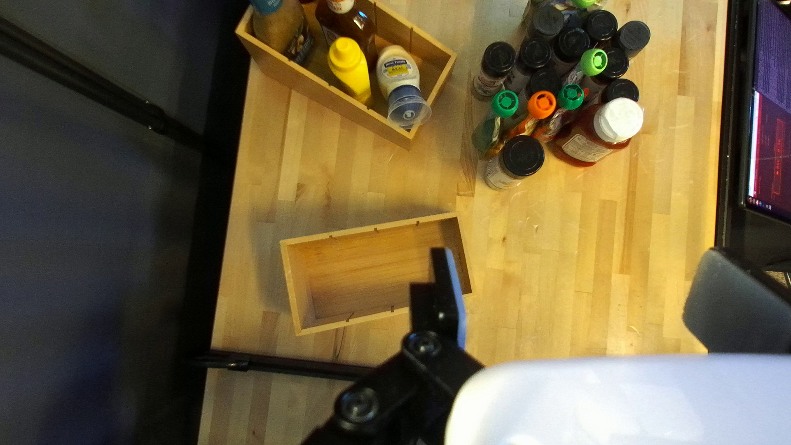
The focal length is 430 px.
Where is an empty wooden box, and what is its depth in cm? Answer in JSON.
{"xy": [370, 272], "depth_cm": 67.0}
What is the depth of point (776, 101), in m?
0.719
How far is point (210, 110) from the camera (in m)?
0.899
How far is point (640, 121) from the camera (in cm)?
54.3
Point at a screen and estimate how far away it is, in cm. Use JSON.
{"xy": [771, 106], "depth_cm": 70.8}
